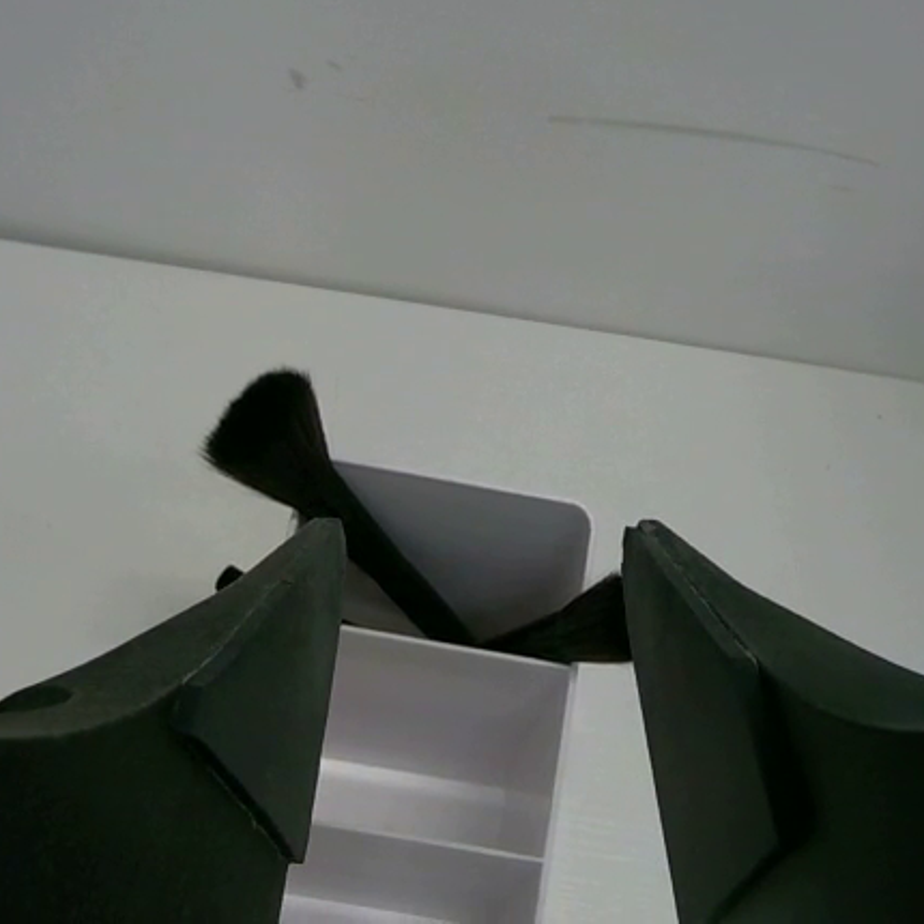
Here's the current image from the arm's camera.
- remaining TCP advance to the white box at (441, 753) in centimeters? Leave out the unit.
= 3.2
- What's the left-right separation from the fingertips to the white box at (441, 753) in centimeters?
= 1.9 left
